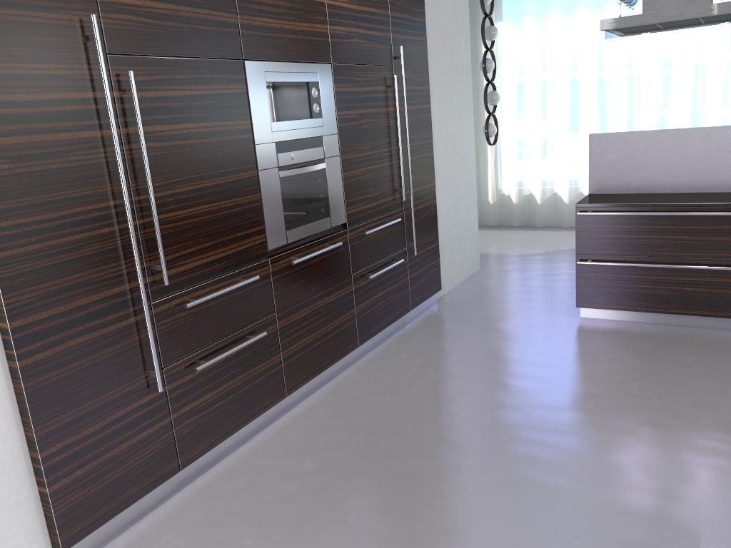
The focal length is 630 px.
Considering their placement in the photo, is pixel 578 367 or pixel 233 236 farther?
pixel 578 367

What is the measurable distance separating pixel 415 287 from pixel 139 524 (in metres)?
2.77

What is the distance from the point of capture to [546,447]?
2.98 meters

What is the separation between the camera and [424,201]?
4.97m

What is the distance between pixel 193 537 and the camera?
2.56 meters

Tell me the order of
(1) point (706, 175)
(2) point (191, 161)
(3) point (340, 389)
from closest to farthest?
(2) point (191, 161) → (3) point (340, 389) → (1) point (706, 175)

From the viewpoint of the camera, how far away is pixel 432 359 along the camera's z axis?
13.6ft

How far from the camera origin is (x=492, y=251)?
7009mm

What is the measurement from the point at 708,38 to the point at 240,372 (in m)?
6.28

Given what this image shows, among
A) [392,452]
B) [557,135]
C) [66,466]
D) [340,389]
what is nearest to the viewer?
[66,466]

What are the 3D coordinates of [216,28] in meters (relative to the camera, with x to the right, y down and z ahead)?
(-0.69, -1.13, 2.92)

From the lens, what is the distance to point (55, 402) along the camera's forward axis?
231 cm

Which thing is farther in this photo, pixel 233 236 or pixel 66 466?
pixel 233 236

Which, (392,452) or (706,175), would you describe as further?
(706,175)

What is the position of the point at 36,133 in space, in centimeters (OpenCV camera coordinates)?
(-114, -49, 220)

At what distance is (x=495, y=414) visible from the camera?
10.9ft

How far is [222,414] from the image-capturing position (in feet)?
10.1

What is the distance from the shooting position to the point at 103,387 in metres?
2.49

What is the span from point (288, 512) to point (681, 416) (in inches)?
78.2

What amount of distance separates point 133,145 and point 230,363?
115cm

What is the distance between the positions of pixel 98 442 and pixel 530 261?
4.86 metres

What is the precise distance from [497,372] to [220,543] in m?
1.99

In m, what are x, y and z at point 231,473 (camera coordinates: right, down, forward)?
(-0.63, 0.95, 3.00)
